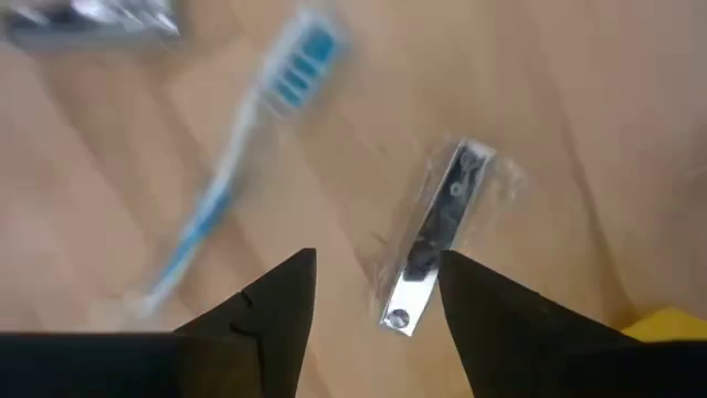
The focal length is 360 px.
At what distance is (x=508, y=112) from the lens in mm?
124

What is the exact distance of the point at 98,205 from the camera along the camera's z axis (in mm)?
163

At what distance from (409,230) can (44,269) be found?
0.600 feet

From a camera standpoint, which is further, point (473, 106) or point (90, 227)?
point (90, 227)

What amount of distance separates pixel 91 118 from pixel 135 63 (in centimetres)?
3.3

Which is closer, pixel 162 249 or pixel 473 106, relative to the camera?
pixel 473 106

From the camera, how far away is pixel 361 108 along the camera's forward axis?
13.2 centimetres

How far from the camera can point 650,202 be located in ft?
0.412

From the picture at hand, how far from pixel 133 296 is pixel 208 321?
14.3 centimetres

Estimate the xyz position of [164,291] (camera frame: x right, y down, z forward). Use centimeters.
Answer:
(-9.0, 4.4, 17.1)

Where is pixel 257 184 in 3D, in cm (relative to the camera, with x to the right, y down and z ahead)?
(-3.8, -0.7, 14.7)

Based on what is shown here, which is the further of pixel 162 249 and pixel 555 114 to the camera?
pixel 162 249

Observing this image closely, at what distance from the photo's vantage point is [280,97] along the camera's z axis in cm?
13.5

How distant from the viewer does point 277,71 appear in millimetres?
132

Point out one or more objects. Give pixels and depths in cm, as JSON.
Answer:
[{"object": "blue toothbrush", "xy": [209, 209], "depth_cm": 15.4}]

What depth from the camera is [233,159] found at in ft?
0.478

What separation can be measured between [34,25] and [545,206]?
0.209m

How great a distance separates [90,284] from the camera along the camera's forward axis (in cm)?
17.8
